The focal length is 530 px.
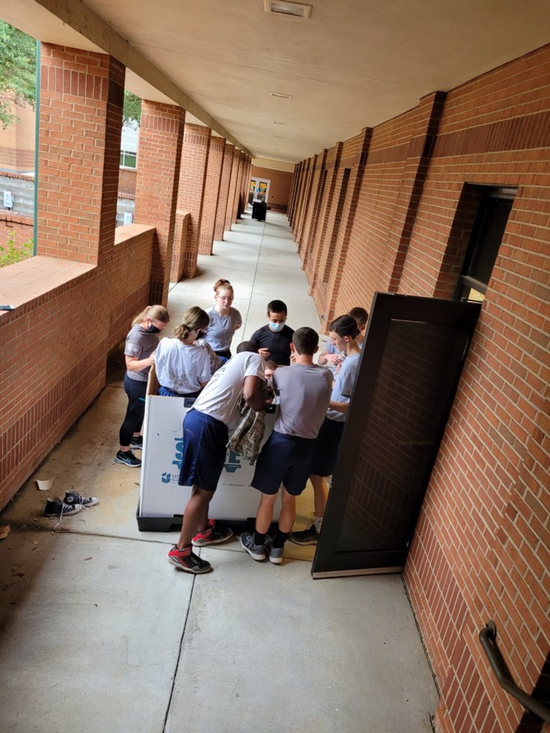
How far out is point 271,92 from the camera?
7156 mm

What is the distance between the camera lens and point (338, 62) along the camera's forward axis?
4.79 metres

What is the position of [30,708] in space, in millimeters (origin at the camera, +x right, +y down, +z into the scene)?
(-1294, 1814, 2799)

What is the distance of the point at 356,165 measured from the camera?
996 centimetres

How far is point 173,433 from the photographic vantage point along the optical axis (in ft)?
13.5

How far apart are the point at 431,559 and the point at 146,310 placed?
10.5ft

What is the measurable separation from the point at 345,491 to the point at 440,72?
360cm

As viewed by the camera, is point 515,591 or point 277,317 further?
point 277,317

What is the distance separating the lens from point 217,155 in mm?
16828

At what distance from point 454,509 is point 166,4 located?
4.30 metres

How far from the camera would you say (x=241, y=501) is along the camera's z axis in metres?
4.42

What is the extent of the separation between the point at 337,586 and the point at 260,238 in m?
22.1

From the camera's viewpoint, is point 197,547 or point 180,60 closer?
point 197,547

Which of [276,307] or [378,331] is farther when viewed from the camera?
[276,307]

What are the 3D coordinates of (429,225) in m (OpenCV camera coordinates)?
(1.55, -1.42, 5.33)

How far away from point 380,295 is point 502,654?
82.5 inches

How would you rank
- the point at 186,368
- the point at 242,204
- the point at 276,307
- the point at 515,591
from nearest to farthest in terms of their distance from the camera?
the point at 515,591, the point at 186,368, the point at 276,307, the point at 242,204

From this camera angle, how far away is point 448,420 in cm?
394

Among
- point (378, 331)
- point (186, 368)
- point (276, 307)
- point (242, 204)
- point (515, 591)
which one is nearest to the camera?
point (515, 591)

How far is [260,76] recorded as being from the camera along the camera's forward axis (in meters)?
6.16

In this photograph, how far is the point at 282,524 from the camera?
4.16 metres

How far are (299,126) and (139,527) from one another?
31.2ft

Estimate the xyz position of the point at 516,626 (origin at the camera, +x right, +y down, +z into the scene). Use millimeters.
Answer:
(1134, 1221, 2479)
